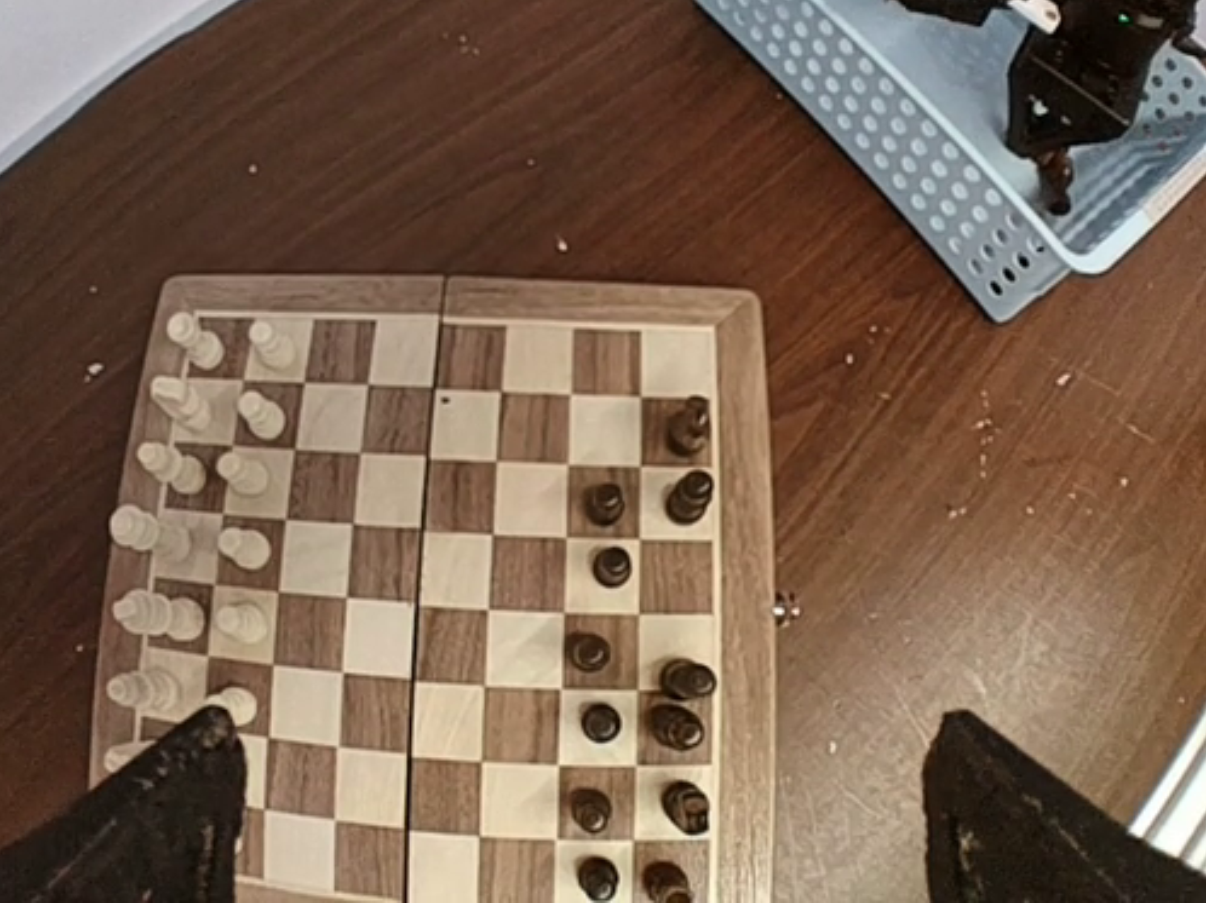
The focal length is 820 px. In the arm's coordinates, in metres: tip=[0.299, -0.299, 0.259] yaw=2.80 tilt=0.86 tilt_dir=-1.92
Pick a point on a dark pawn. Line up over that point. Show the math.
Dark pawn: at (688, 502)
Where the gripper would land: (584, 725)
Gap right in the image ≈ 0.038 m
Gap up in the image ≈ 0.081 m
Image right, in the arm's axes = (cos(yaw), sin(yaw)) = (cos(2.80), sin(2.80)) = (-0.942, 0.335)
Image up, in the arm's axes = (-sin(yaw), cos(yaw)) = (-0.335, -0.942)
Move = gap right * image right + gap up * image up = 0.038 * (-0.942, 0.335) + 0.081 * (-0.335, -0.942) = (-0.063, -0.064) m
Goal = tip + move = (0.299, -0.299) + (-0.063, -0.064) = (0.236, -0.363) m
Distance to move = sqrt((-0.063)^2 + (-0.064)^2) = 0.090 m
Lined up before the move (within 0.02 m)? 0.090 >= 0.02, so no
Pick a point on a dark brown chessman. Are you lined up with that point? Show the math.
Dark brown chessman: at (601, 502)
Where the gripper would land: (584, 725)
Gap right in the image ≈ 0.006 m
Gap up in the image ≈ 0.084 m
Image right, in the arm's axes = (cos(yaw), sin(yaw)) = (cos(2.80), sin(2.80)) = (-0.942, 0.335)
Image up, in the arm's axes = (-sin(yaw), cos(yaw)) = (-0.335, -0.942)
Move = gap right * image right + gap up * image up = 0.006 * (-0.942, 0.335) + 0.084 * (-0.335, -0.942) = (-0.034, -0.077) m
Goal = tip + move = (0.299, -0.299) + (-0.034, -0.077) = (0.265, -0.376) m
Distance to move = sqrt((-0.034)^2 + (-0.077)^2) = 0.084 m
Lined up (within 0.02 m)? 0.084 >= 0.02, so no
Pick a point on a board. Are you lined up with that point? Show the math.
Board: at (456, 412)
Where the gripper would land: (584, 725)
Gap right in the image ≈ -0.055 m
Gap up in the image ≈ 0.127 m
Image right, in the arm's axes = (cos(yaw), sin(yaw)) = (cos(2.80), sin(2.80)) = (-0.942, 0.335)
Image up, in the arm's axes = (-sin(yaw), cos(yaw)) = (-0.335, -0.942)
Move = gap right * image right + gap up * image up = -0.055 * (-0.942, 0.335) + 0.127 * (-0.335, -0.942) = (0.009, -0.138) m
Goal = tip + move = (0.299, -0.299) + (0.009, -0.138) = (0.308, -0.437) m
Distance to move = sqrt(0.009^2 + (-0.138)^2) = 0.138 m
Lined up (within 0.02 m)? 0.138 >= 0.02, so no
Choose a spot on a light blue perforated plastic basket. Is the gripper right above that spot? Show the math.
Light blue perforated plastic basket: at (909, 90)
Where the gripper would land: (584, 725)
Gap right in the image ≈ 0.150 m
Gap up in the image ≈ 0.262 m
Image right, in the arm's axes = (cos(yaw), sin(yaw)) = (cos(2.80), sin(2.80)) = (-0.942, 0.335)
Image up, in the arm's axes = (-sin(yaw), cos(yaw)) = (-0.335, -0.942)
Move = gap right * image right + gap up * image up = 0.150 * (-0.942, 0.335) + 0.262 * (-0.335, -0.942) = (-0.229, -0.197) m
Goal = tip + move = (0.299, -0.299) + (-0.229, -0.197) = (0.070, -0.496) m
Distance to move = sqrt((-0.229)^2 + (-0.197)^2) = 0.302 m
Lined up (within 0.02 m)? 0.302 >= 0.02, so no
